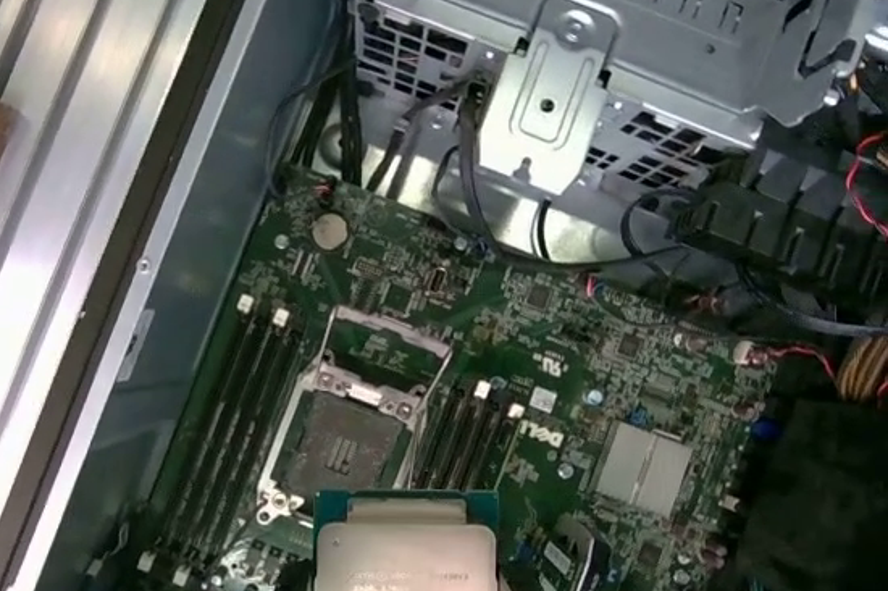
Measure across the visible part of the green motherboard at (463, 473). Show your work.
True size ≈ 30.7 cm
Endpoints: (197, 377), (718, 566)
Size in the image = √((718 - 197)² + (566 - 377)²) = 554 px
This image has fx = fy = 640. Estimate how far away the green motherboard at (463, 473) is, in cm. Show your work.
Depth = focal length · true size / size in the image = 640 · 30.7 / 554 = 35.5 cm
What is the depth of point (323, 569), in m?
0.149
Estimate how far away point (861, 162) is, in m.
0.278
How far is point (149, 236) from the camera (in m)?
0.209
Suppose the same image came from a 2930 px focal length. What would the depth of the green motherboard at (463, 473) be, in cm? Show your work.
Depth = focal length · true size / size in the image = 2930 · 30.7 / 554 = 162.4 cm
